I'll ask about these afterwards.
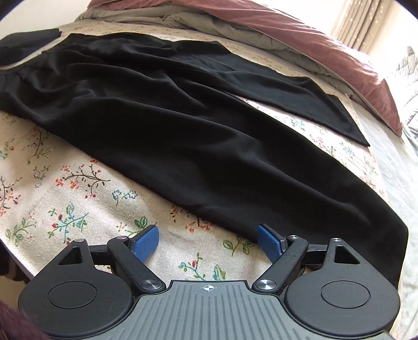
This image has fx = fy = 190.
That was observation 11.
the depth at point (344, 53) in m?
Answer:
From where the picture was taken, point (344, 53) is about 0.511 meters away.
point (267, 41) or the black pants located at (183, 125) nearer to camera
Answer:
Of point (267, 41) and the black pants located at (183, 125), the lower depth value goes to the black pants located at (183, 125).
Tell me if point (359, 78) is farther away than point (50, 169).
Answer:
Yes.
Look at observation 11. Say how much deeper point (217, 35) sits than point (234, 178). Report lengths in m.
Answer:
Point (217, 35) is more remote from the camera than point (234, 178) by 0.401 meters.
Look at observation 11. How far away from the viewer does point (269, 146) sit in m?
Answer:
Seen from the camera, point (269, 146) lies at a depth of 0.229 meters.
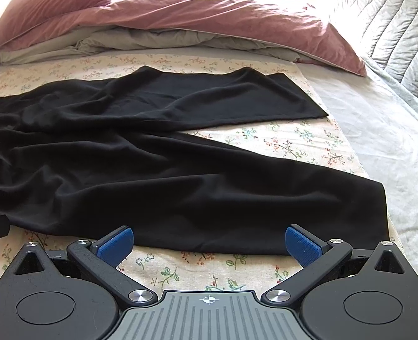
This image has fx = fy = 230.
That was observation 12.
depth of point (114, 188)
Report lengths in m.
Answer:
The distance between the lens and point (114, 188) is 0.282 meters.
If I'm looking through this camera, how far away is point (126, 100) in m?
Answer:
Along the camera's viewing axis, point (126, 100) is 0.470 meters out.
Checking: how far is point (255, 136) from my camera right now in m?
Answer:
The z-distance from the camera to point (255, 136) is 0.430 meters.
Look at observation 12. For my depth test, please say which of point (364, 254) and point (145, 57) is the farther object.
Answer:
For point (364, 254) versus point (145, 57), the deeper object is point (145, 57).
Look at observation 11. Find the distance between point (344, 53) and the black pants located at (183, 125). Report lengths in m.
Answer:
The straight-line distance between point (344, 53) and the black pants located at (183, 125) is 0.784 meters.
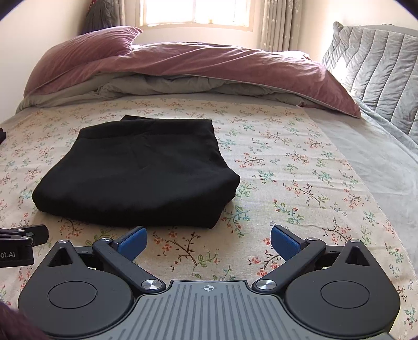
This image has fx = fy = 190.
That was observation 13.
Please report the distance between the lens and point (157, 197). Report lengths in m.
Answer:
The depth of point (157, 197) is 0.217 meters.
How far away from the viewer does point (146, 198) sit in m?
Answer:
Point (146, 198) lies at roughly 0.217 meters from the camera.
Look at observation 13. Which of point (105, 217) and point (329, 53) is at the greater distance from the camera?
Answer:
Measured from the camera, the farther of point (105, 217) and point (329, 53) is point (329, 53).
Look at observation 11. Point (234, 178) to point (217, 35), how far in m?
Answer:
The Euclidean distance from point (234, 178) to point (217, 35) measures 0.676 meters.
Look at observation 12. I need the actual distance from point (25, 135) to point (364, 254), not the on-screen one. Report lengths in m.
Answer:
The actual distance between point (25, 135) and point (364, 254) is close to 0.509 meters.
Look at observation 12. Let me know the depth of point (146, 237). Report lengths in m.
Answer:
Point (146, 237) has a depth from the camera of 0.270 meters.
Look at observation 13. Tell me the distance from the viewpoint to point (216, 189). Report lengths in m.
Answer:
Along the camera's viewing axis, point (216, 189) is 0.222 meters out.
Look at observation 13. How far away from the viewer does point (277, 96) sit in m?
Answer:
From where the picture was taken, point (277, 96) is about 0.681 meters away.
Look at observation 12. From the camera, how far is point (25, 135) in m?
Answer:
The distance from the camera to point (25, 135) is 0.346 meters.
